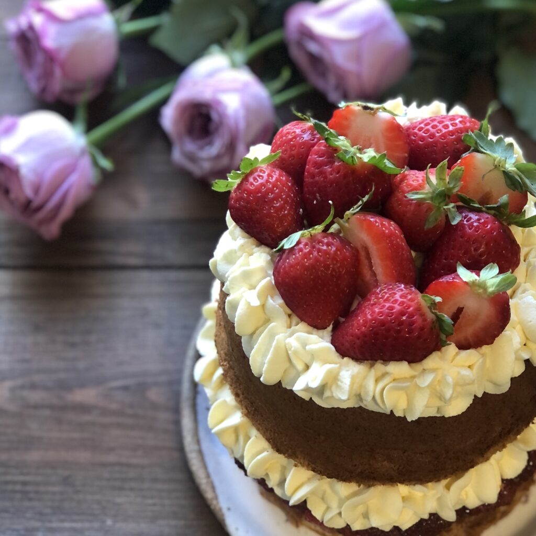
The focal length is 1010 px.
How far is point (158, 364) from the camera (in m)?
0.48
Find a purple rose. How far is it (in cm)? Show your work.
Position in the image: (216, 116)
Edges: (191, 173), (237, 69)
Apparent span = √((237 − 191)² + (173 − 69)²) = 114 px
Actual span ≈ 5.6 cm
Depth = focal length × actual span / apparent span = 1010 × 5.6 / 114 = 49.6 cm
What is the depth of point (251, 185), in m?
0.35
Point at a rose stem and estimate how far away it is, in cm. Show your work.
Position in the image: (130, 114)
Edges: (88, 141), (176, 82)
Apparent span = √((176 − 88)² + (141 − 82)²) = 106 px
Actual span ≈ 5.6 cm
Depth = focal length × actual span / apparent span = 1010 × 5.6 / 106 = 53.4 cm
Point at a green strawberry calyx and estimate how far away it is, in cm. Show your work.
Position in the image: (350, 149)
Edges: (294, 112), (397, 174)
Apparent span = √((397 − 294)² + (174 − 112)²) = 120 px
Actual span ≈ 4.1 cm
Depth = focal length × actual span / apparent span = 1010 × 4.1 / 120 = 34.5 cm
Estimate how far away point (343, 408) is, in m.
0.34
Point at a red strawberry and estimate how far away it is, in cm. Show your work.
Position in the image: (391, 326)
Edges: (331, 337), (447, 318)
Apparent span = √((447 − 331)² + (337 − 318)²) = 118 px
Actual span ≈ 3.8 cm
Depth = focal length × actual span / apparent span = 1010 × 3.8 / 118 = 32.5 cm
